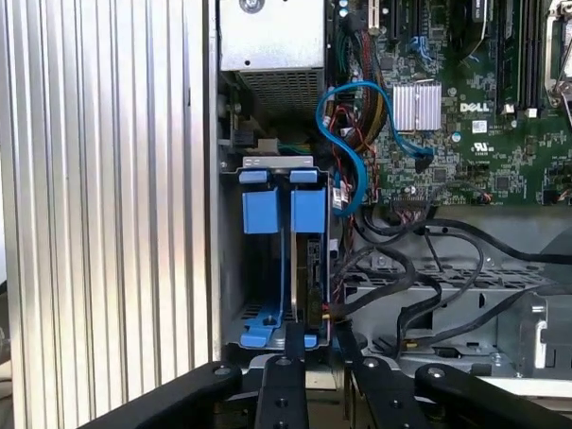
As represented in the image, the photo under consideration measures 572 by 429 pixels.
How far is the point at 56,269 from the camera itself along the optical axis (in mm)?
413

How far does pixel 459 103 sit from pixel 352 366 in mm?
320

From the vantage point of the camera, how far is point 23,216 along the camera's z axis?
41.5 centimetres

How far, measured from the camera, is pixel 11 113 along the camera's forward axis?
1.358 ft

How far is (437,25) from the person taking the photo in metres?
0.350

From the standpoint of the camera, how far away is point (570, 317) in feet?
0.900

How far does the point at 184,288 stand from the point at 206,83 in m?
0.243

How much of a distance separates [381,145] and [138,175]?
253 mm

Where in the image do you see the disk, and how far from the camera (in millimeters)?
[309,247], 238 millimeters

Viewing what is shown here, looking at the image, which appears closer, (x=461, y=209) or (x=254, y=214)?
(x=254, y=214)

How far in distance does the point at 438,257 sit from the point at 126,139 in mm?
346

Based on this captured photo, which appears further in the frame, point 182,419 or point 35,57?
point 35,57

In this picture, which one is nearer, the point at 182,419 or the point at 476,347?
the point at 182,419

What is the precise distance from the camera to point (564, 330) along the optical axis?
0.275 meters

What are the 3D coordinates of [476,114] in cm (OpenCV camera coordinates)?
(17.9, -9.4, 35.2)

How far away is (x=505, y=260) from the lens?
0.358 metres

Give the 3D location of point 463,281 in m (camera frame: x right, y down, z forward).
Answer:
(0.149, 0.056, 0.310)

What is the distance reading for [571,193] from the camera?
1.135 feet
